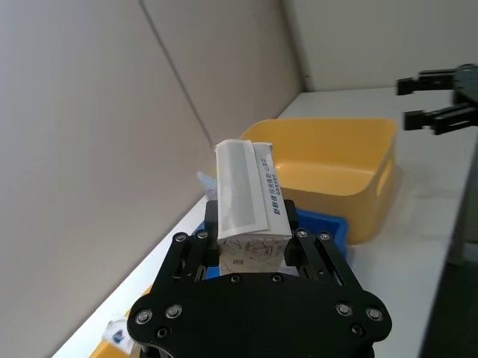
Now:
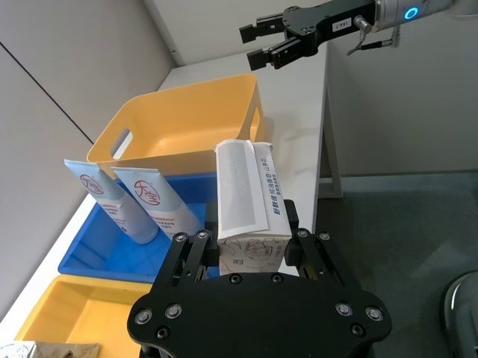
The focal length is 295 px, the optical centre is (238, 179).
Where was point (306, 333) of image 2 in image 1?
on the gripper
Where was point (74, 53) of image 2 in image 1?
[222, 71]
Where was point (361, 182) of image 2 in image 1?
out of view
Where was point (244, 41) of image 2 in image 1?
[399, 93]
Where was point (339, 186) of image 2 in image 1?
[460, 251]
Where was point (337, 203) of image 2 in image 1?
[452, 271]
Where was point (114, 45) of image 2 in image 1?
[256, 67]
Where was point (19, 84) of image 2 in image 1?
[175, 95]
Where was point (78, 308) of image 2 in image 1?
hidden
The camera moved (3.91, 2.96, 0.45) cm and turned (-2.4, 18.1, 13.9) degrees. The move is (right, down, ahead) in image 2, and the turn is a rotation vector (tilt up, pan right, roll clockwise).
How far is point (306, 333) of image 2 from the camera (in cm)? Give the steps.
Match in image 1: it moves with the camera, so can't triangulate
Depth by eye ≈ 9.2 cm
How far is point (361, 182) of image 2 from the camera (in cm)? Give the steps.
Match in image 1: out of view, so can't triangulate
Depth by eye ≈ 129.6 cm
